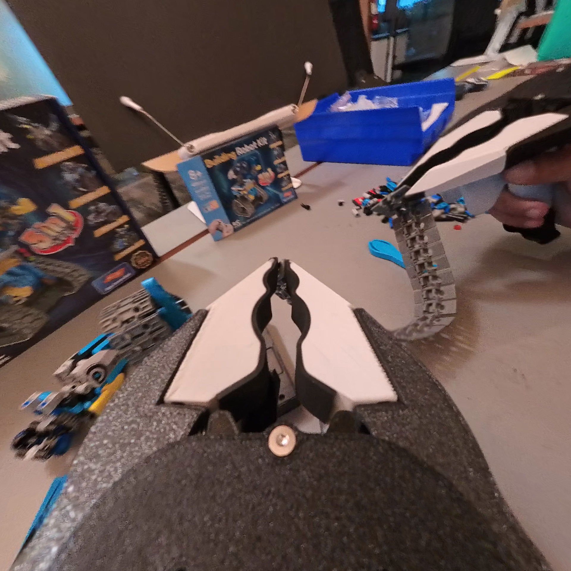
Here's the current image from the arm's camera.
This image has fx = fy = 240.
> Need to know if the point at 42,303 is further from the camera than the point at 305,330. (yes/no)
yes
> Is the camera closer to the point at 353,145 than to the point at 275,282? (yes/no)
no
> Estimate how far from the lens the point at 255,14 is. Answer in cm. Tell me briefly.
Its depth is about 36.2 cm.
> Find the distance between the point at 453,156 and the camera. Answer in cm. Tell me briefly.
The camera is 19.6 cm from the point at 453,156.
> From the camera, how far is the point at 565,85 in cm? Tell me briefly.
Somewhere near 17.1 cm.
